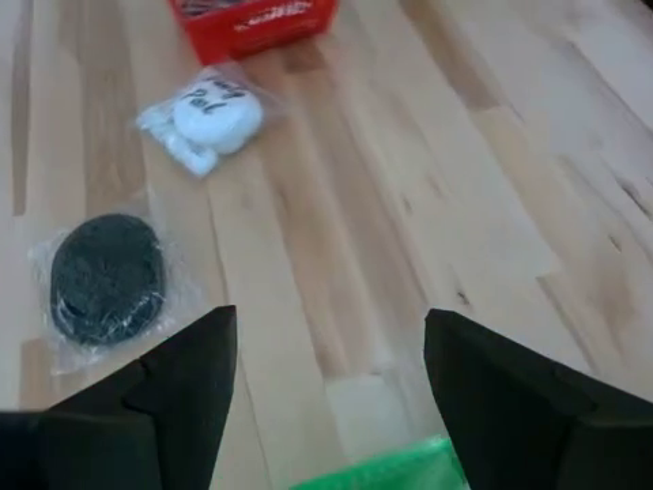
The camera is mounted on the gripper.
Would turning the camera left swing it toward or away from the black disc?
Answer:
toward
After a top-bottom mirror of this image, would the black disc sit in the right or left half?
Answer:
left
